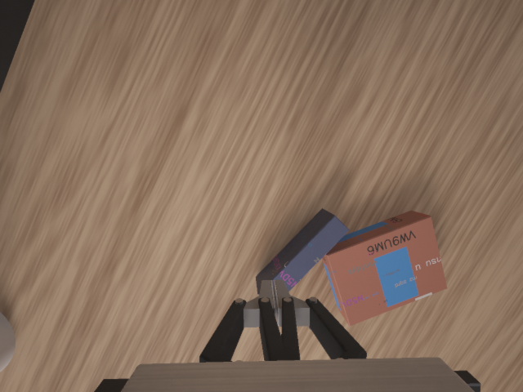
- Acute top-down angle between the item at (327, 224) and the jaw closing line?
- 46°
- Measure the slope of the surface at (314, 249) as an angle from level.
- 0°
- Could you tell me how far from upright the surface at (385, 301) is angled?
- 90°
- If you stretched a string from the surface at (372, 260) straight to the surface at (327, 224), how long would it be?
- 0.060m
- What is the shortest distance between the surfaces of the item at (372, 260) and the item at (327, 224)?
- 0.005m
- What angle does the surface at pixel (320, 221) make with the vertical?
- 0°
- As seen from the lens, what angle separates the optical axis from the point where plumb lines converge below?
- 9°
